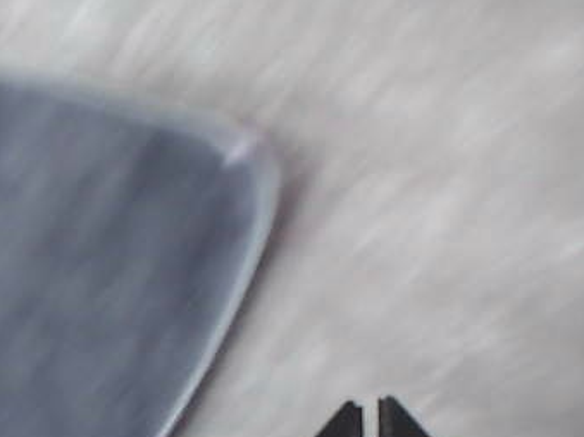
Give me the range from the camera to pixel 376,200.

31cm.

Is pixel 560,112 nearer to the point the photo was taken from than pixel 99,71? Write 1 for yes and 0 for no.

1

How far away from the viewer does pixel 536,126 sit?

28cm.

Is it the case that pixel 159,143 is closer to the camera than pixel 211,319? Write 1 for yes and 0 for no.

0

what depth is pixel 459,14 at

33cm.

